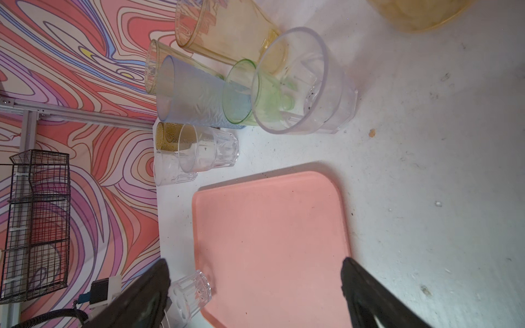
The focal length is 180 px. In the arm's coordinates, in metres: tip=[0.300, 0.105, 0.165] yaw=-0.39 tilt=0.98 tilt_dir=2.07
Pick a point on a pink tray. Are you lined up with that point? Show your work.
Pink tray: pixel (272, 248)
Spot straight below the gripper: (357, 221)
Gap right in the picture ≈ -0.122 m
Gap up in the picture ≈ -0.056 m
Picture right, in the arm's axes = (cos(yaw), sin(yaw)) = (cos(-0.39), sin(-0.39)) = (0.925, -0.380)
Picture up, in the arm's axes = (-sin(yaw), cos(yaw)) = (0.380, 0.925)
Move = gap right · picture right + gap up · picture up = -0.122 · (0.925, -0.380) + (-0.056) · (0.380, 0.925) = (-0.134, -0.005) m
Target = tip + move = (0.300, 0.105) + (-0.134, -0.005) = (0.166, 0.100) m
Distance to move = √((-0.134)² + (-0.005)²) = 0.134 m
Lined up (within 0.02 m)? 0.134 ≥ 0.02, so no
